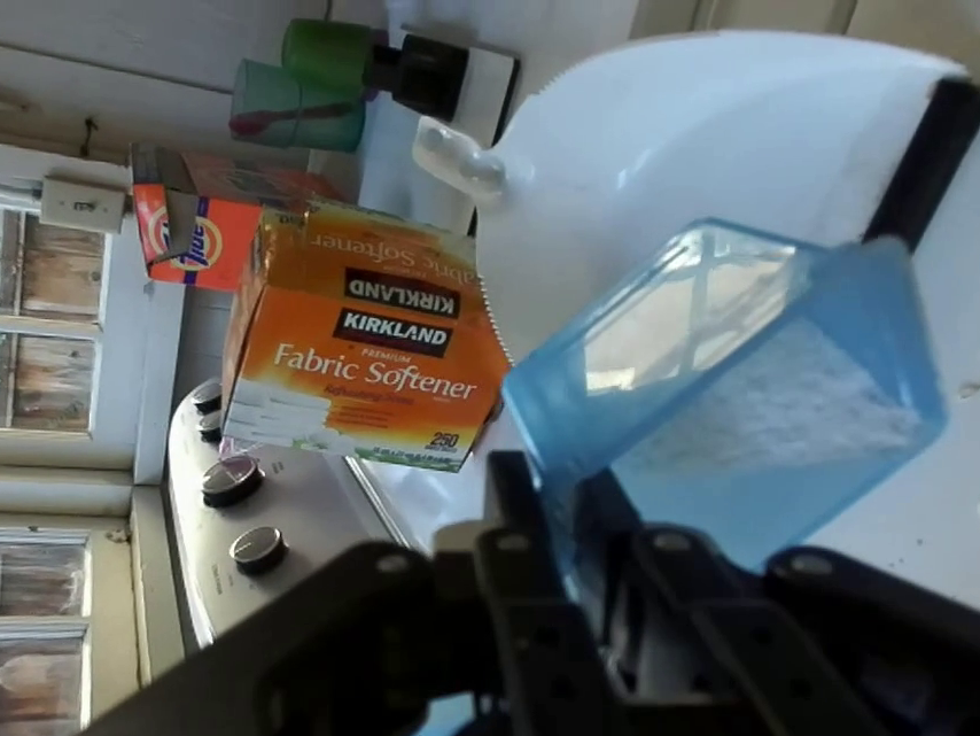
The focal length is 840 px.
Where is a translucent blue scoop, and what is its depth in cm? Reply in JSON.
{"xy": [779, 471], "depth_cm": 16.1}
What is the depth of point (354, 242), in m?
0.548
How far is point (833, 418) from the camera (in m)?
0.156
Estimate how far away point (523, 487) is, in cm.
15.0
